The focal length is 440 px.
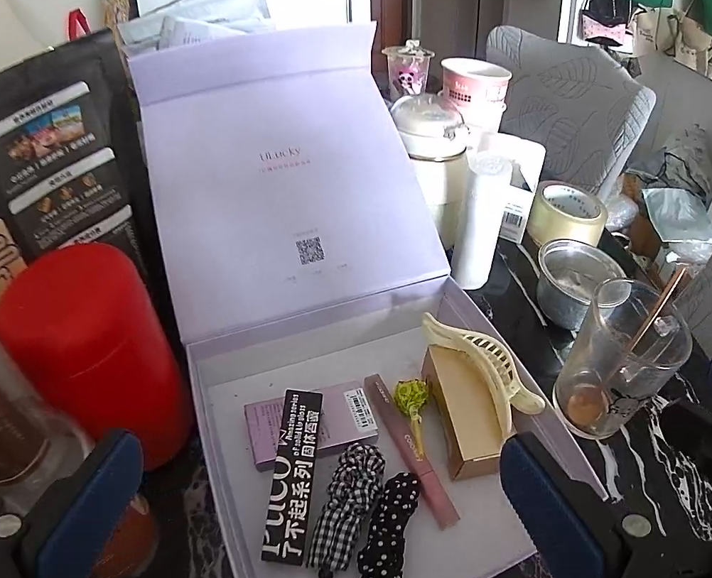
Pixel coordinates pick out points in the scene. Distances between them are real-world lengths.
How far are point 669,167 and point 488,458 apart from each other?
198.6 cm

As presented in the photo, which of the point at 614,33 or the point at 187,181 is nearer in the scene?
the point at 187,181

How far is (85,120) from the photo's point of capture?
0.814 ft

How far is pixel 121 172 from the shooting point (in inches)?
11.17

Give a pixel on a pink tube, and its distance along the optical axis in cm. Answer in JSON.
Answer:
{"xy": [406, 446], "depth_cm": 29.0}

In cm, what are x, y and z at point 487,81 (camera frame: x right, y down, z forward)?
(15.5, -23.8, 44.6)

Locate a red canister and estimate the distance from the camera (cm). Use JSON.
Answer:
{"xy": [92, 344], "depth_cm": 19.7}

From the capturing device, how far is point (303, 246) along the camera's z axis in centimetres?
33.7

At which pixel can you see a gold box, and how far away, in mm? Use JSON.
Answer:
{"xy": [465, 422], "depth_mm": 279}

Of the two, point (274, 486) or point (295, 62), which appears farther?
point (295, 62)

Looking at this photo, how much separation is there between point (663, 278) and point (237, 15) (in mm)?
1674

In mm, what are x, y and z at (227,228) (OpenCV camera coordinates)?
(-100, -47, 327)

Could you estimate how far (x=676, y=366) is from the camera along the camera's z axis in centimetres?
22.8

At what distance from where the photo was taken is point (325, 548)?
22.8 centimetres

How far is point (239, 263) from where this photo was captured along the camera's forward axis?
323 millimetres

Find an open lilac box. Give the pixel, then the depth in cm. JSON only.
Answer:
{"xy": [483, 568], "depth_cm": 23.6}

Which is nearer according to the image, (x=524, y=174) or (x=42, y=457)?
(x=42, y=457)

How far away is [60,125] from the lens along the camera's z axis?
23.7 cm

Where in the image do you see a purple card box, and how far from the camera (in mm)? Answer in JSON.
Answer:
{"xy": [334, 419], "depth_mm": 303}

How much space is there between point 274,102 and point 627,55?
6.538 feet

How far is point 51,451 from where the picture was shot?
16.4 centimetres

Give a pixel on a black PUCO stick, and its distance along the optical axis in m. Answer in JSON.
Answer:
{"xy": [295, 476], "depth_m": 0.256}

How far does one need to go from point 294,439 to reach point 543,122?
2.334 feet
